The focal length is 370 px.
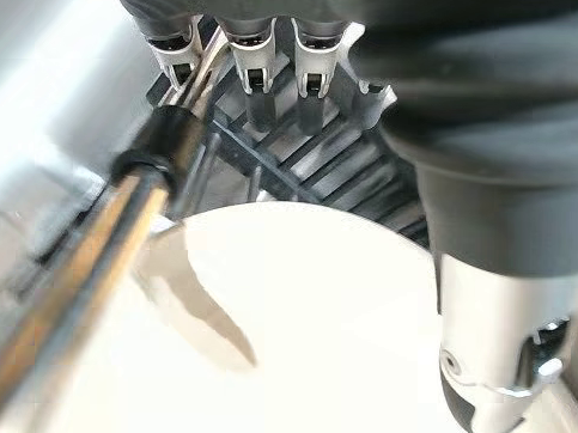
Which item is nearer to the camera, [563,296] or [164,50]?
[563,296]

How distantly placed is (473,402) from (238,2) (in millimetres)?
102

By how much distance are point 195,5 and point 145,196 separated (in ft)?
0.150

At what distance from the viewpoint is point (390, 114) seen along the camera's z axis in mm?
65

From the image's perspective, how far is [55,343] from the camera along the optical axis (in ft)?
0.227

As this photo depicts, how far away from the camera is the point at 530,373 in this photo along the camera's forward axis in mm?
77

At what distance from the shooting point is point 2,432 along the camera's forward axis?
0.060m

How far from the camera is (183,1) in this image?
8.3 centimetres

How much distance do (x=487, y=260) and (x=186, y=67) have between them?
11.0cm

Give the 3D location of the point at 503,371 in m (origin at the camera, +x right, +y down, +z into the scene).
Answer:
(0.043, 0.031, 0.078)

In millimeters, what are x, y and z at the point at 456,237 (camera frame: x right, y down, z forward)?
(29, 4, 67)

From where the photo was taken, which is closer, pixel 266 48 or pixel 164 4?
pixel 164 4

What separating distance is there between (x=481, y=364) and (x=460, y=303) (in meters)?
0.016

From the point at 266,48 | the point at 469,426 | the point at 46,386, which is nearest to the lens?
the point at 46,386

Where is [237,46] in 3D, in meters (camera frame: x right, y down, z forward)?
(-0.019, -0.062, 0.135)

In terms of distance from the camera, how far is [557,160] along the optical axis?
51 mm

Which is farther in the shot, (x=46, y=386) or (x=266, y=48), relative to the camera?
(x=266, y=48)

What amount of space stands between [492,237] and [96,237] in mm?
80

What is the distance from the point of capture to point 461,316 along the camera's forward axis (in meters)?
0.076

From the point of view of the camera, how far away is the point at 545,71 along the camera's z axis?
4.7 cm

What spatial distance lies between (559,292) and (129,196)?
0.090 meters

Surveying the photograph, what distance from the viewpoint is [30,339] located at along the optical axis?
6.8cm

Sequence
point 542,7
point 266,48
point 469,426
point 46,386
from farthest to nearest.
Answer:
point 266,48 > point 469,426 > point 46,386 > point 542,7
